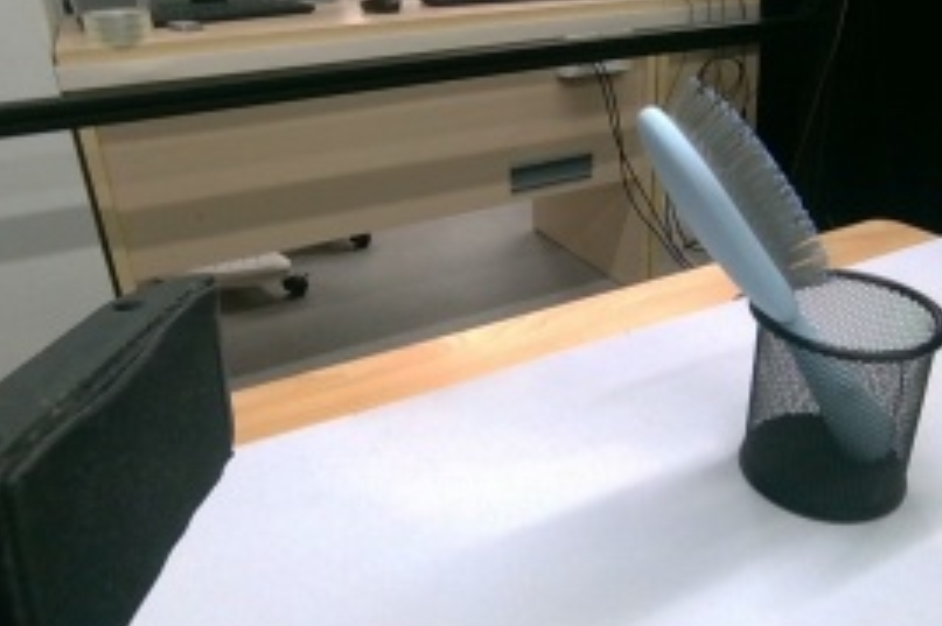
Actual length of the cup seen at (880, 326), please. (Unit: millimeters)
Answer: About 125 mm
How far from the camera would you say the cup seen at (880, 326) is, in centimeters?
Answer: About 38.6 cm
